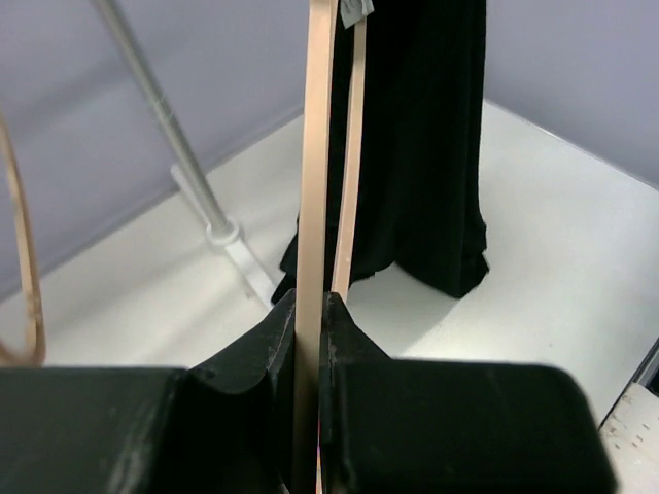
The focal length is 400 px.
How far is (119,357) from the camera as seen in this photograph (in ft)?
1.83

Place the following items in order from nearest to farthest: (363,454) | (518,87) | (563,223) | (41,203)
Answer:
(363,454), (41,203), (563,223), (518,87)

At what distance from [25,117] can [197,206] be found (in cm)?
25.9

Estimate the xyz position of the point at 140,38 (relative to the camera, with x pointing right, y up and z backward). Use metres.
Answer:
(-0.259, 0.300, -0.557)

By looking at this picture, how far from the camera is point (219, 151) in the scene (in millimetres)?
775

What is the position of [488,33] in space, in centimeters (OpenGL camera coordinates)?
(31.9, 43.0, -77.9)

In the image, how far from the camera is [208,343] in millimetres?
563

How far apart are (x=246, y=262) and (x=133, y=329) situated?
0.19 metres

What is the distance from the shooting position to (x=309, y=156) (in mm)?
108

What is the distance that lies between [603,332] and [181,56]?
0.73m

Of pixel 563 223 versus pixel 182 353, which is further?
pixel 563 223

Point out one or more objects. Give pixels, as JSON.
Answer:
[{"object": "small pale label", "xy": [356, 11]}]

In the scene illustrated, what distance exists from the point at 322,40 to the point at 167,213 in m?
0.65

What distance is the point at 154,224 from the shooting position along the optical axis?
68.5 cm

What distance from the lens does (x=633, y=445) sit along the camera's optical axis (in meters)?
0.46

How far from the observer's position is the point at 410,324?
562 mm

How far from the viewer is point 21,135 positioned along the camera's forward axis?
1.735ft

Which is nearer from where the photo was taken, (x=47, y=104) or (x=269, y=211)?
(x=47, y=104)
